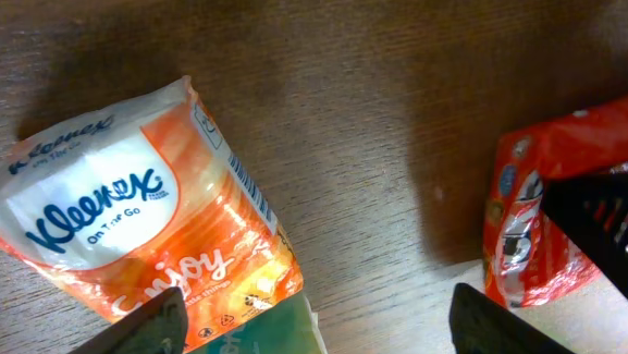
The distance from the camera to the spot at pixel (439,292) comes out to 0.194 meters.
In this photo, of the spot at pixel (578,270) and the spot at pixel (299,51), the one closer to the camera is the spot at pixel (299,51).
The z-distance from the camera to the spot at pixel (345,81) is 0.110 meters.
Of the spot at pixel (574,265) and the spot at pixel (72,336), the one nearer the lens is the spot at pixel (72,336).
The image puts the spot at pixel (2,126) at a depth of 0.090 meters.
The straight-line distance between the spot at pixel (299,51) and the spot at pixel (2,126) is 0.079 meters.
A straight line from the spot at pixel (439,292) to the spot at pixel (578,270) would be 0.067 meters long.
